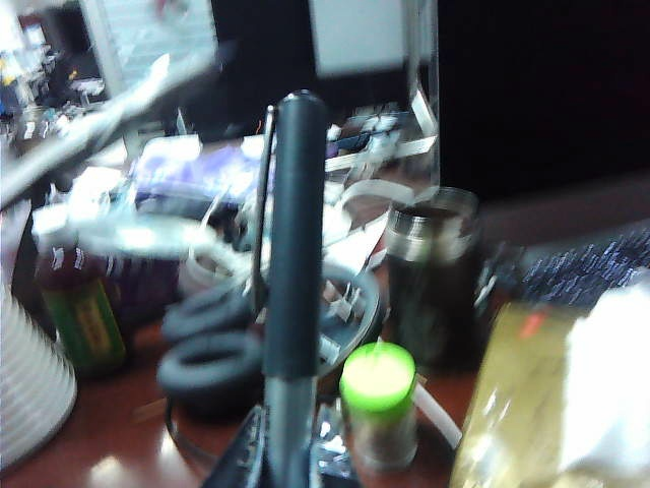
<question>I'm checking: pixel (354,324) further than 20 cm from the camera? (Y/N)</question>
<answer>Y.</answer>
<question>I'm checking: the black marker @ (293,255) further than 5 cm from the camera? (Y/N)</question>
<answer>Y.</answer>
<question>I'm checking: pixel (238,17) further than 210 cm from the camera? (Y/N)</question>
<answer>N.</answer>
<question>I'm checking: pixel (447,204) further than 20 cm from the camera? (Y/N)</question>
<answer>Y.</answer>
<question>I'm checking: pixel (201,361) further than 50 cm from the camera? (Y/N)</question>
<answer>N.</answer>
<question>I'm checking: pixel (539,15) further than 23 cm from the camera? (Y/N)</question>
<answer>Y.</answer>
